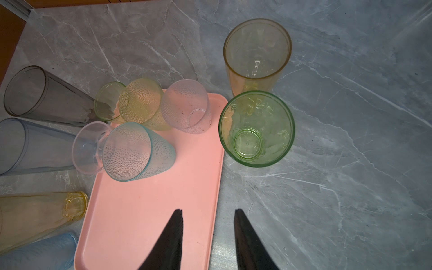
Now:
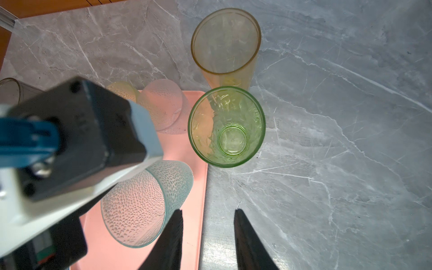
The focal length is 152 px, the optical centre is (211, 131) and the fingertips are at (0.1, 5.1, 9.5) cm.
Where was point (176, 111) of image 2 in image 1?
[192, 111]
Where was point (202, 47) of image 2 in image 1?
[233, 52]
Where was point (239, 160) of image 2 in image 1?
[259, 162]
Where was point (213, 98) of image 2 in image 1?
[241, 101]
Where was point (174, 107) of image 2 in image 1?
[191, 107]
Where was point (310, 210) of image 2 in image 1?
[321, 216]
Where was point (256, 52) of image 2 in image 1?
[286, 62]
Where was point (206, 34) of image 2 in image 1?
[237, 40]
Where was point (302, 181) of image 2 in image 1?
[313, 188]
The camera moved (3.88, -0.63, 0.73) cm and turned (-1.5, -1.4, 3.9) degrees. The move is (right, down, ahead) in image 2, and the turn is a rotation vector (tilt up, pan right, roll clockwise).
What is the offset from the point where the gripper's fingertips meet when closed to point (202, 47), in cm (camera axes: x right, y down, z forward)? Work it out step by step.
In image 1: (233, 52)
Lens distortion: small
Corrected for the turn = (233, 52) rotated by (1.5, 1.4, -3.9) degrees = (231, 45)
Parallax in x = 231 − 202 = 29 px
Pixels from centre = 231 − 211 = 20 px
Depth = (focal length × move right − pixels from centre × move ahead) ÷ parallax = (152 × 3.88 − 20 × 0.73) ÷ 29 = (589.76 − 14.6) ÷ 29 = 575.16 ÷ 29 = 19.8 cm
Right of the camera ≈ -1.1 cm
Down from the camera ≈ -10.3 cm
From the fingertips = (right, down, depth) − fingertips = (-1.1, -10.3, 19.8) − (0.1, 5.1, 9.5) = (-1.2, -15.4, 10.3) cm
Would the fingertips close on that exact spot? no
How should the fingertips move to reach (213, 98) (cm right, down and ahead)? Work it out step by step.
In image 1: (241, 101)
Lens distortion: small
Corrected for the turn = (241, 101) rotated by (1.5, 1.4, -3.9) degrees = (243, 95)
Parallax in x = 243 − 213 = 30 px
Pixels from centre = 243 − 211 = 32 px
Depth = (focal length × move right − pixels from centre × move ahead) ÷ parallax = (152 × 3.88 − 32 × 0.73) ÷ 30 = (589.76 − 23.36) ÷ 30 = 566.4 ÷ 30 = 18.9 cm
Right of the camera ≈ 0.3 cm
Down from the camera ≈ -3.9 cm
From the fingertips = (right, down, depth) − fingertips = (0.3, -3.9, 18.9) − (0.1, 5.1, 9.5) = (0.2, -9.0, 9.4) cm
Would the fingertips close on that exact spot? no
